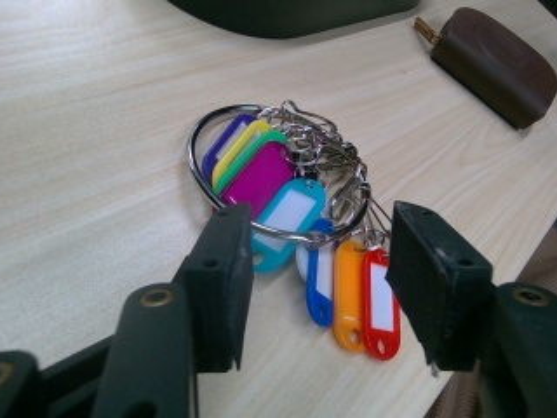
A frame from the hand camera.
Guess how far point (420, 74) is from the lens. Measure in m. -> 0.286 m.
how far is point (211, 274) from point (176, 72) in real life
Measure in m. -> 0.151 m.
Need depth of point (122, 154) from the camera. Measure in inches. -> 6.3 in.
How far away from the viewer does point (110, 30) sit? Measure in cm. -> 18.8 cm.
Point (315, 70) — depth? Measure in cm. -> 23.7 cm.
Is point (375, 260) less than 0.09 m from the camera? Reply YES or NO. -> NO.
